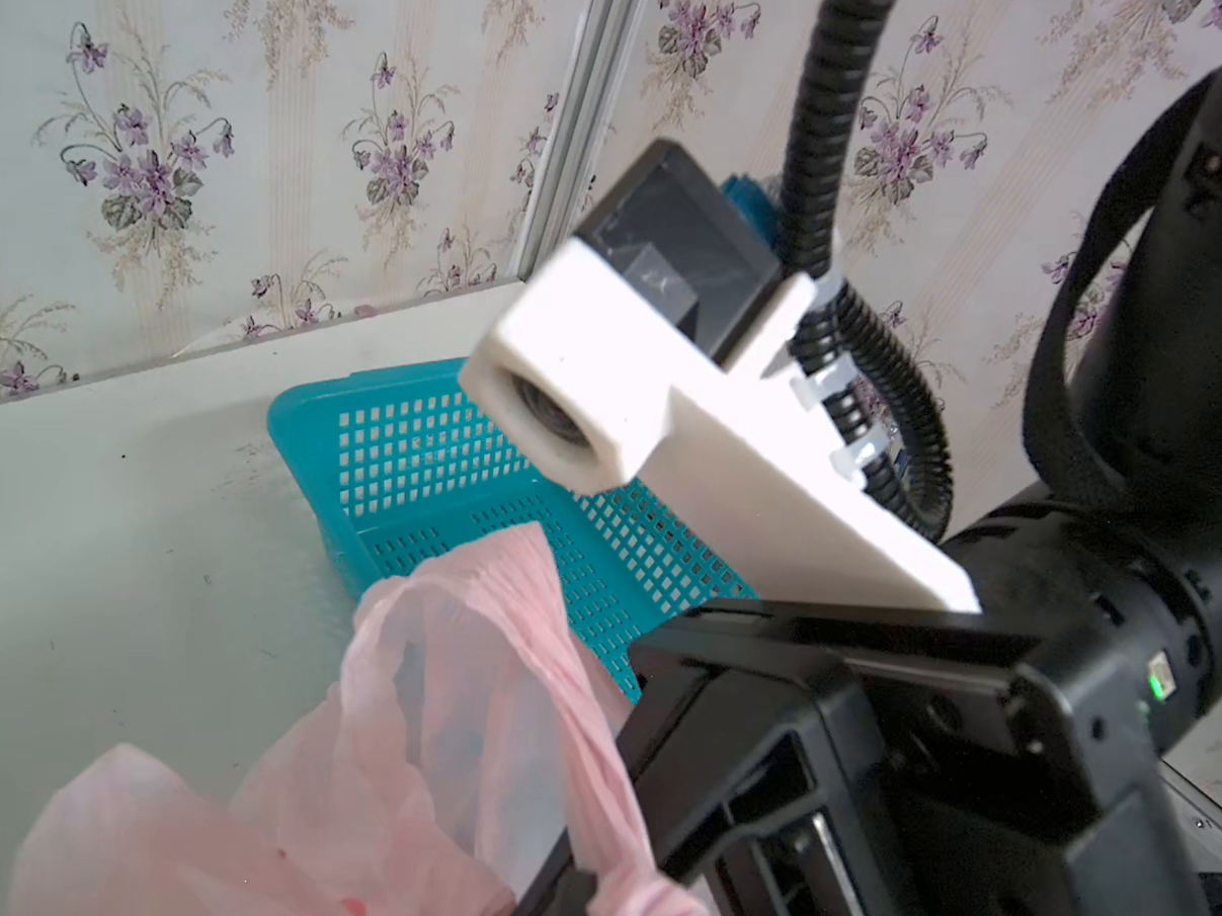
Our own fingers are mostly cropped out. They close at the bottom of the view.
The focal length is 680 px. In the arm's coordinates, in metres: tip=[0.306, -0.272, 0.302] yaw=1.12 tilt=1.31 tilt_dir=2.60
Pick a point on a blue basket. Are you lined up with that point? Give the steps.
Blue basket: at (409, 474)
Going straight down, the gripper lands at: (605, 905)
Offset right in the picture ≈ -0.066 m
Offset up in the picture ≈ 0.349 m
Picture right, in the arm's axes = (cos(yaw), sin(yaw)) = (cos(1.12), sin(1.12)) = (0.436, 0.900)
Picture up, in the arm's axes = (-sin(yaw), cos(yaw)) = (-0.900, 0.436)
Move = offset right · picture right + offset up · picture up = -0.066 · (0.436, 0.900) + 0.349 · (-0.900, 0.436) = (-0.343, 0.093) m
Target = tip + move = (0.306, -0.272) + (-0.343, 0.093) = (-0.037, -0.179) m
Length of the move = √((-0.343)² + 0.093²) = 0.355 m
Lined up (within 0.02 m)? 0.355 ≥ 0.02, so no
